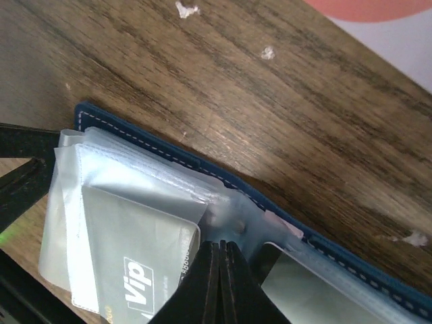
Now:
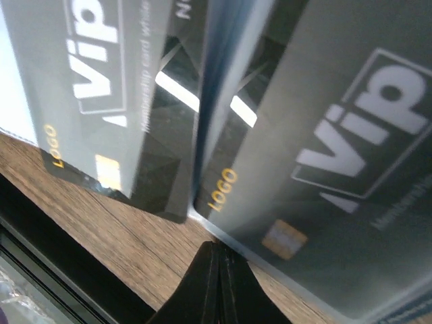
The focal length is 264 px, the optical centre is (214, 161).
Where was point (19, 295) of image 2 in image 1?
out of view
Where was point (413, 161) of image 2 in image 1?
out of view
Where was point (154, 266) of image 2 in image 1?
out of view
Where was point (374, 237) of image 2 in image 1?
out of view
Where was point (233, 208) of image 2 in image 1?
out of view
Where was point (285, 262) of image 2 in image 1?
out of view
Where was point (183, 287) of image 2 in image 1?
on the gripper
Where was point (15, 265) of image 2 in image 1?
out of view
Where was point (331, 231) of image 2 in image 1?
out of view
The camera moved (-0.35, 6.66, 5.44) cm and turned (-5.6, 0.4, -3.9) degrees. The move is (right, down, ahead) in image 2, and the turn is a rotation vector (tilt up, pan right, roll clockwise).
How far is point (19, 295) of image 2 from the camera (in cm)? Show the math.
In image 1: out of view, so can't triangulate
Depth: about 21.7 cm
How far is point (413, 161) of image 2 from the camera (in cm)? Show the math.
In image 1: out of view, so can't triangulate
Depth: about 4.8 cm
